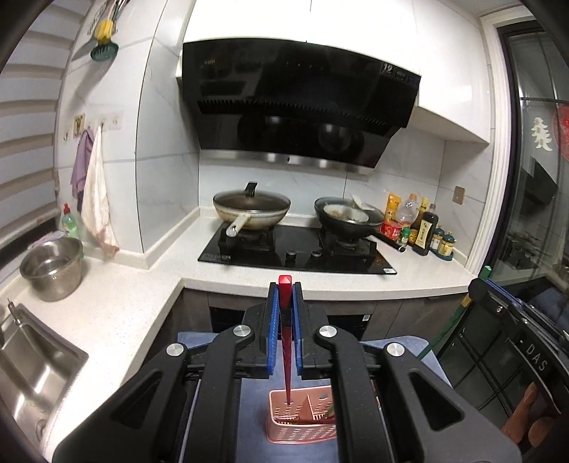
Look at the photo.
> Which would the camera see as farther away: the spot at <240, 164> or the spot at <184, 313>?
spot at <240, 164>
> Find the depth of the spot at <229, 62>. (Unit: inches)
22.8
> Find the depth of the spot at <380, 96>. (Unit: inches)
25.4
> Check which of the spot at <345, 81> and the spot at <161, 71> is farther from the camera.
spot at <345, 81>
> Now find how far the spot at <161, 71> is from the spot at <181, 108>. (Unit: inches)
9.2
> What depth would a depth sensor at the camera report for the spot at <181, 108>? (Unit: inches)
28.4
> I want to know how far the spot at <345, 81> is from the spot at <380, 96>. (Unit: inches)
5.6
